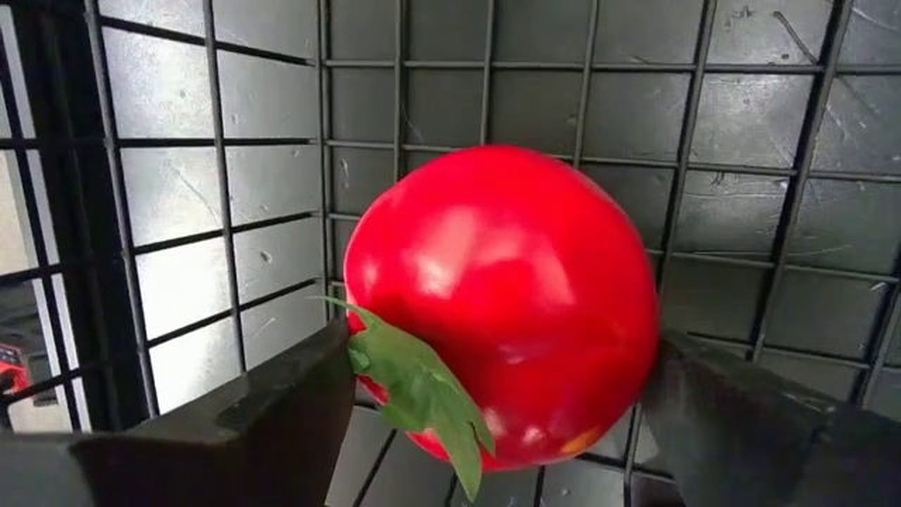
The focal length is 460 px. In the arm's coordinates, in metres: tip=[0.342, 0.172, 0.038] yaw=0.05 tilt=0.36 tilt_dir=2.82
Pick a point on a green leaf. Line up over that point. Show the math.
Green leaf: at (417, 378)
Going straight down, the gripper lands at: (496, 337)
Gap right in the image ~ -0.005 m
Gap up in the image ~ 0.006 m (measured parallel to the ground, though from here the point appears below the landing spot)
Image right, in the arm's axes = (cos(yaw), sin(yaw)) = (cos(0.05), sin(0.05)) = (0.999, 0.050)
Image up, in the arm's axes = (-sin(yaw), cos(yaw)) = (-0.050, 0.999)
Move = gap right * image right + gap up * image up = -0.005 * (0.999, 0.050) + 0.006 * (-0.050, 0.999) = (-0.005, 0.006) m
Goal = tip + move = (0.342, 0.172) + (-0.005, 0.006) = (0.337, 0.178) m
Length of the move = sqrt((-0.005)**2 + 0.006**2) = 0.008 m
Lined up already (within 0.02 m)? 0.008 < 0.02, so yes
